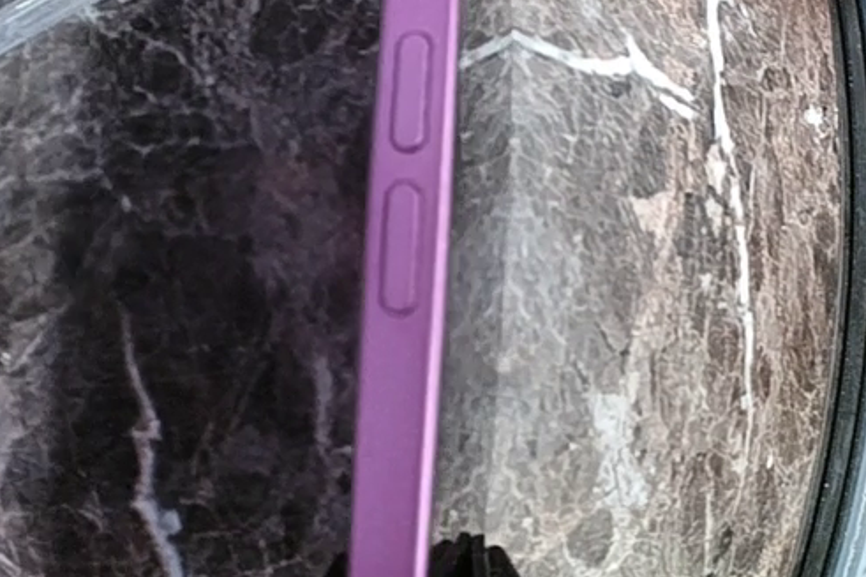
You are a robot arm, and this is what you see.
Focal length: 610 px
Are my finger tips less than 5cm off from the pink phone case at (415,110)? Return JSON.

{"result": false}

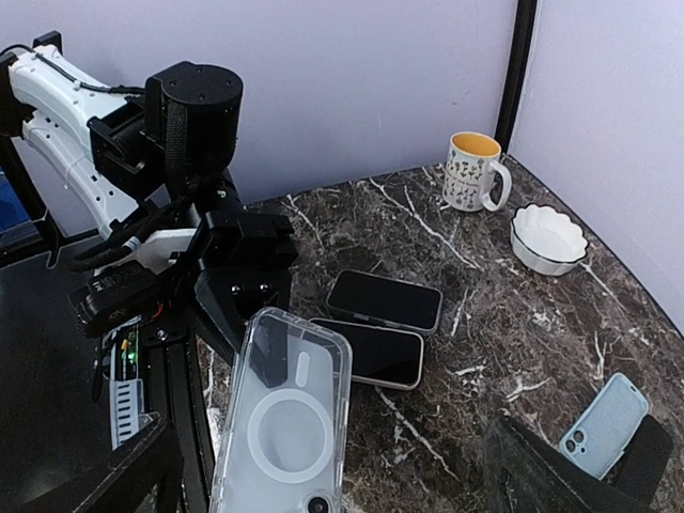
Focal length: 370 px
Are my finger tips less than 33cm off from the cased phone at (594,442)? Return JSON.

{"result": false}

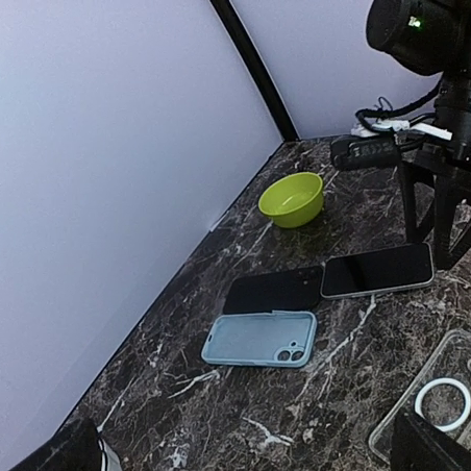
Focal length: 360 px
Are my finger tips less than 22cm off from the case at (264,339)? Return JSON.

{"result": false}

